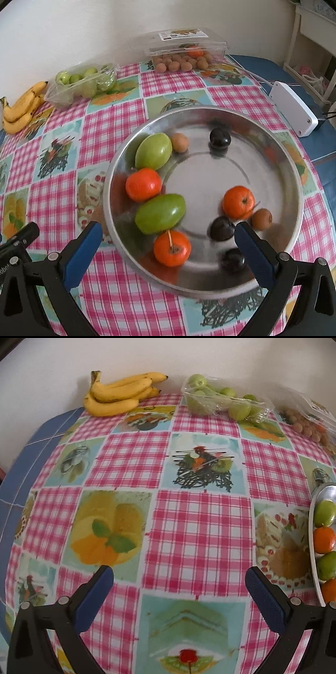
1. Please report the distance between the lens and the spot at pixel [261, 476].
~21.1 cm
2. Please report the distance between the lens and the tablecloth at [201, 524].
~18.6 cm
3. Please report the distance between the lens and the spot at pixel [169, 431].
~27.0 cm
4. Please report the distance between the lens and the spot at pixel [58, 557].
~18.1 cm
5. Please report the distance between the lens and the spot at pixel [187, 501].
~20.1 cm
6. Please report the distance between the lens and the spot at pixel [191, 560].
~16.7 cm
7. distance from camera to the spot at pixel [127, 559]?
~17.4 cm
